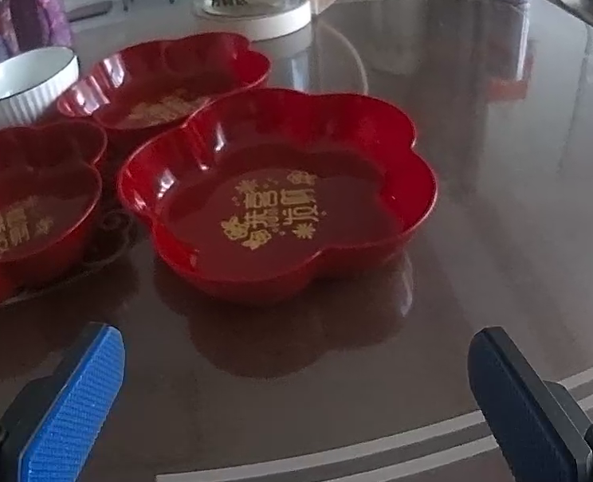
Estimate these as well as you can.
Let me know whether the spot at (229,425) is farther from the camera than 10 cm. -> Yes.
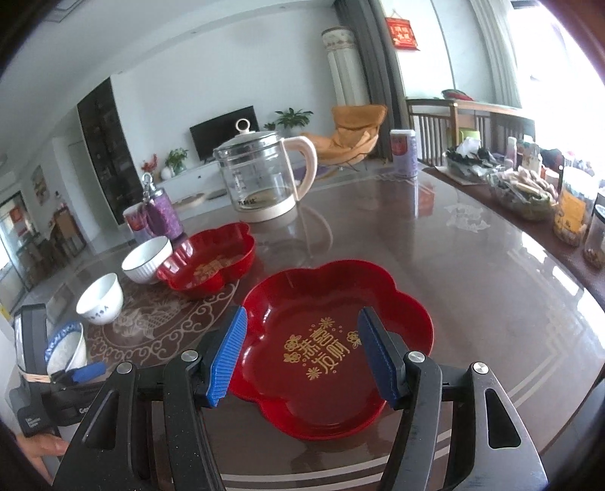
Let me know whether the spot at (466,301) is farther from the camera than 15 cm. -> Yes.
